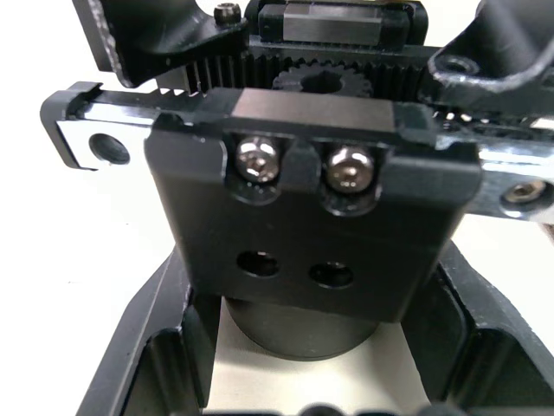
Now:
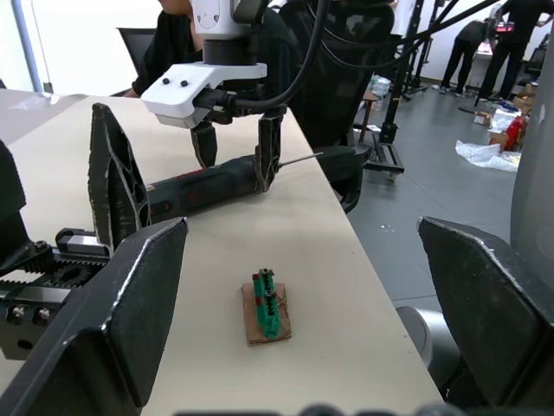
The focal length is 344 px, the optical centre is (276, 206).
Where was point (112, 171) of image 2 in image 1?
moved
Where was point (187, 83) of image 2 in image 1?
out of view
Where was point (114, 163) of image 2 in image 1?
moved
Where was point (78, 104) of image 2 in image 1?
out of view
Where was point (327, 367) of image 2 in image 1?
out of view
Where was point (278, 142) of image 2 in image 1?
out of view
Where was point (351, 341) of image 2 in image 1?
out of view
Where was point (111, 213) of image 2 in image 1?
moved
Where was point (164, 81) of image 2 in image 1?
out of view
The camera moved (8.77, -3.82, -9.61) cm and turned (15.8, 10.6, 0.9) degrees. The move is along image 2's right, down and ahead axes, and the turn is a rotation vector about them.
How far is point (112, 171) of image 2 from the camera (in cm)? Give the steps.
Same point in image 1: it moved, so can't triangulate
Estimated depth: about 12.2 cm
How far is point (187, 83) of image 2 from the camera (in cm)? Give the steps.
Same point in image 1: out of view, so can't triangulate
Estimated depth: about 26.4 cm
